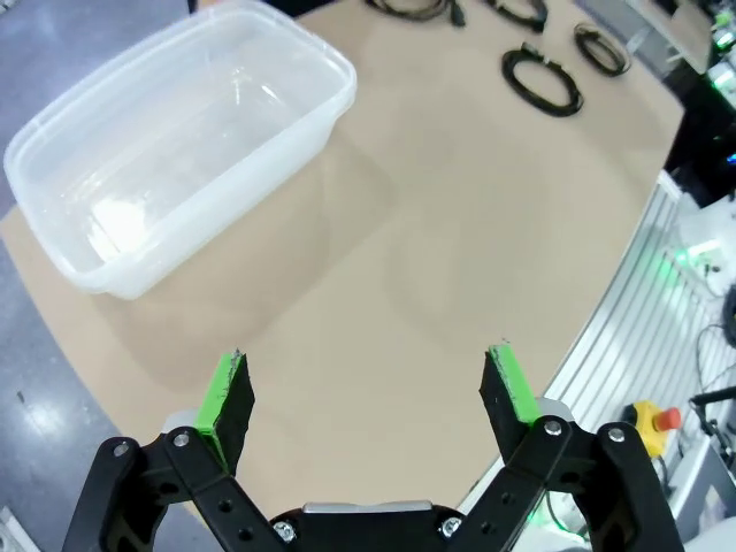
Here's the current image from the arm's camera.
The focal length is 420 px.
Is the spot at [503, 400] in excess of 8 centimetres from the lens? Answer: yes
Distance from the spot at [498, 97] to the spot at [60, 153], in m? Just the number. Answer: 0.592
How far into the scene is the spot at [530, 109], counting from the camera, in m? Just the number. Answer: 0.580
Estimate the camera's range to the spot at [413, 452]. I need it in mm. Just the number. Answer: 390
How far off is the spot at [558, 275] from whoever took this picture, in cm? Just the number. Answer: 49.3
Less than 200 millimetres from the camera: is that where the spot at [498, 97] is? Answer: no
